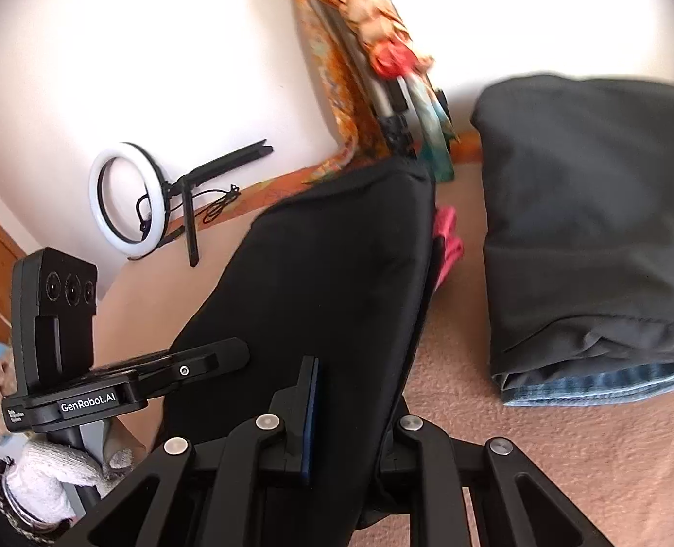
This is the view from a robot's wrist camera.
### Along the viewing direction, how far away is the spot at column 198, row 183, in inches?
17.7 inches or so.

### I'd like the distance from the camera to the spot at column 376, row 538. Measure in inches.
About 4.2 inches.

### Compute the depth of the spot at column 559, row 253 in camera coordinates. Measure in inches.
I'd estimate 4.3 inches.

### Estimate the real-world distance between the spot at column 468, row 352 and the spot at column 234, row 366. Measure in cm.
Estimated: 13.1 centimetres.

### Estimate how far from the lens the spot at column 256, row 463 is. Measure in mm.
Maybe 60 millimetres.

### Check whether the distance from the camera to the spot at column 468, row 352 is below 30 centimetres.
Yes

